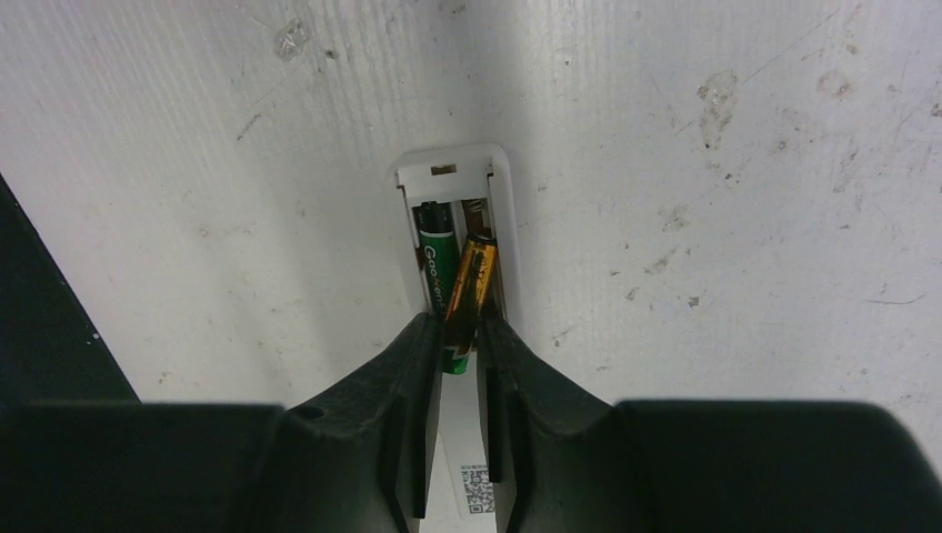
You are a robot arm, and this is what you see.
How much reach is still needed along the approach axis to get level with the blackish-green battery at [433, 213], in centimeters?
roughly 1.6 cm
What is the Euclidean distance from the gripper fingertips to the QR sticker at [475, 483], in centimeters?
roughly 7.4 cm
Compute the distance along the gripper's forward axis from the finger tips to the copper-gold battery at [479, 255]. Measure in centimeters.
roughly 0.8 cm
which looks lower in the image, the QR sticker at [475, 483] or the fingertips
the QR sticker at [475, 483]
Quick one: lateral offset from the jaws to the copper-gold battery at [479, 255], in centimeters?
right: 0.6 cm
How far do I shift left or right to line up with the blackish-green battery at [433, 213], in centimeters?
left: 0.6 cm
